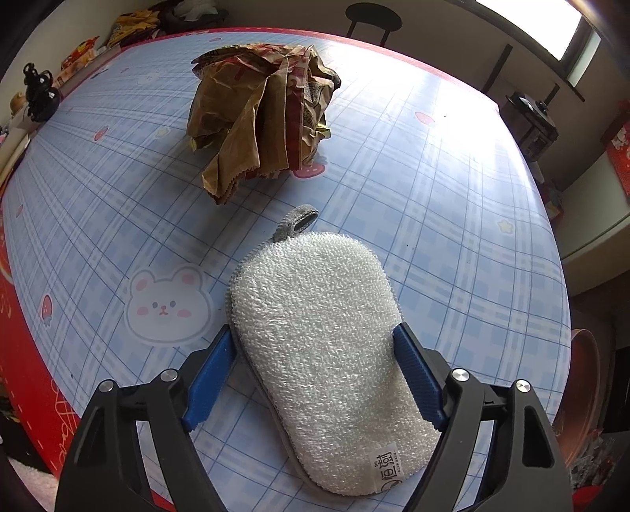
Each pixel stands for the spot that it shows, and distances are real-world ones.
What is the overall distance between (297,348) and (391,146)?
0.590 feet

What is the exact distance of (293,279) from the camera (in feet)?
0.40

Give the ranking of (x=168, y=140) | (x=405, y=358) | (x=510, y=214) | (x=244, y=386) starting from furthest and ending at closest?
(x=168, y=140) → (x=510, y=214) → (x=244, y=386) → (x=405, y=358)

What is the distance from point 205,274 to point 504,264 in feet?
0.70

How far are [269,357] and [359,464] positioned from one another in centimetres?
7.3

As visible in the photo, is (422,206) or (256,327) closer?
(256,327)

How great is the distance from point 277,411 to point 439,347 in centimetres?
10.2

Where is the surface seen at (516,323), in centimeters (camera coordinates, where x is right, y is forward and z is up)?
(14.1, 12.0, -4.3)

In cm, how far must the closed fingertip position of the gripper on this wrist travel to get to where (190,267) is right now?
8.6

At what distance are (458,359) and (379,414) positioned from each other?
0.216 ft

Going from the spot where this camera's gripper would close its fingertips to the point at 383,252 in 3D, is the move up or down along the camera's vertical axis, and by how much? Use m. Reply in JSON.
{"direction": "up", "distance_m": 0.043}

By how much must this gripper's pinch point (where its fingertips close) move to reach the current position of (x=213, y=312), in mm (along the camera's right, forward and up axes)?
(-59, 2, 7)

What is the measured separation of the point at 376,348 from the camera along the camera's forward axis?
110mm

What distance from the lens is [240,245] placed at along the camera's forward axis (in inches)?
5.79

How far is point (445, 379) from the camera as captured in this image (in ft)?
0.23

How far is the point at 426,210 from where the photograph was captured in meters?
0.17

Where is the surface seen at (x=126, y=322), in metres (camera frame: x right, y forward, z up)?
(-0.124, 0.122, -0.040)

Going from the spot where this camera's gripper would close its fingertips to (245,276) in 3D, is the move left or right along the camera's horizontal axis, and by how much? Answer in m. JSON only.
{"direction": "left", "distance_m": 0.037}

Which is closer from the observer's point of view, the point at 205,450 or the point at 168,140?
the point at 205,450

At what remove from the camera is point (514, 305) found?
0.414 ft

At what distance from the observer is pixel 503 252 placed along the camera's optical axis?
148 mm

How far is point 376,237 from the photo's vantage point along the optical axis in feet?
0.51

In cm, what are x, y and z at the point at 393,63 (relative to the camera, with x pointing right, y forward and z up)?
(12.7, 27.3, 31.5)

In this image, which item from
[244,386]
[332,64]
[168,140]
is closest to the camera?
[244,386]

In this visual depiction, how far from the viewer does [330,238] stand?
13.6 cm

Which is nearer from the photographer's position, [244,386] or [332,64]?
[244,386]

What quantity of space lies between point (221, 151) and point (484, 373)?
0.21 meters
